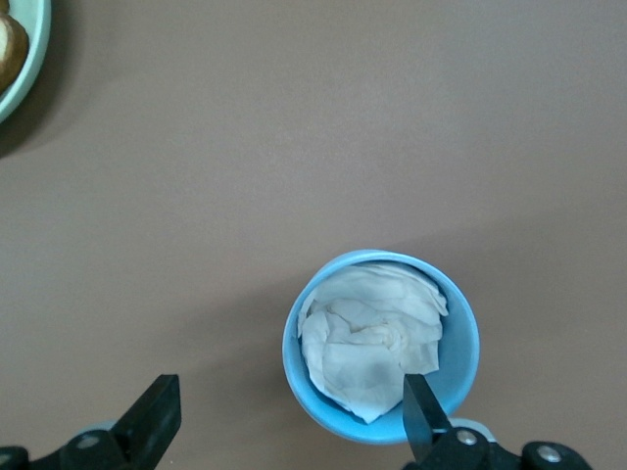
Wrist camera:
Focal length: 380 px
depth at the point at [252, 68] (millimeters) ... 246
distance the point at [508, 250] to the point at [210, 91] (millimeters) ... 222
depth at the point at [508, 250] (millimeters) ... 249
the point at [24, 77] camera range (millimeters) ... 226
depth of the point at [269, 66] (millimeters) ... 246
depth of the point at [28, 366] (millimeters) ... 263
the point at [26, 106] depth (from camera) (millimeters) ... 252
